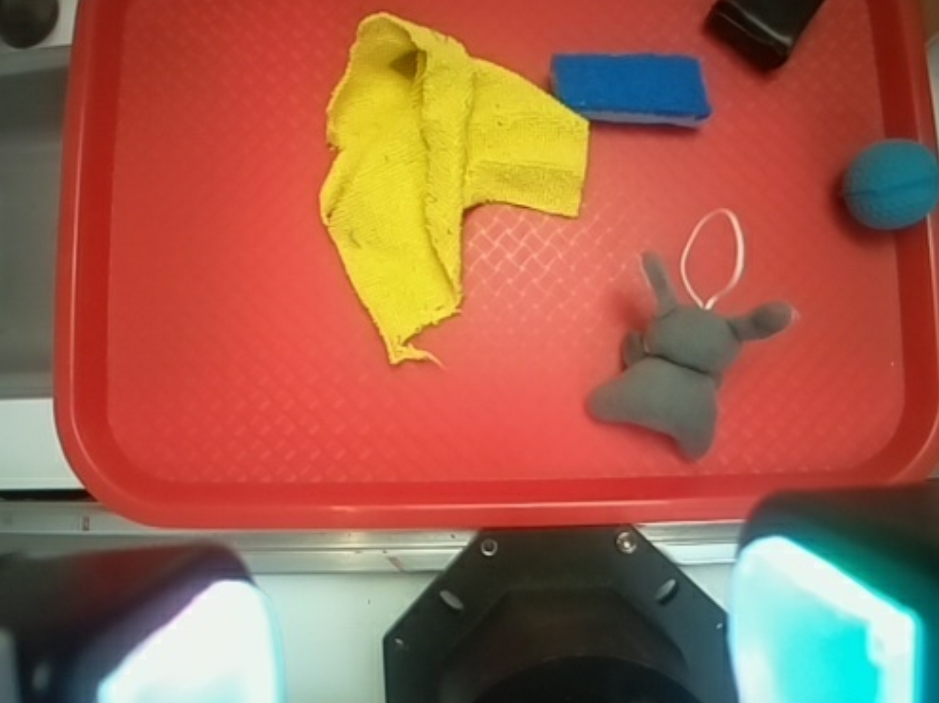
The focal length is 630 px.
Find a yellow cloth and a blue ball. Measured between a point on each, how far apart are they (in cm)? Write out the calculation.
Yellow cloth: pixel (431, 177), depth: about 26.9 cm
Blue ball: pixel (892, 184), depth: about 26.5 cm
Offset in the image plane: about 20.1 cm
Depth offset = 26.9 - 26.5 = 0.4 cm
Straight-line distance = sqrt(offset in the image plane^2 + depth offset^2) = sqrt(20.1^2 + 0.4^2) = 20.1 cm
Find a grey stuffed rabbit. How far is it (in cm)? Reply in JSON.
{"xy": [678, 366], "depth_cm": 25.5}
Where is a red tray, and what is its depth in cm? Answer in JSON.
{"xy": [107, 281], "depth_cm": 28.7}
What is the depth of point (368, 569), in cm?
28.6
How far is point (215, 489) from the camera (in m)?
0.281
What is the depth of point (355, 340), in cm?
28.8
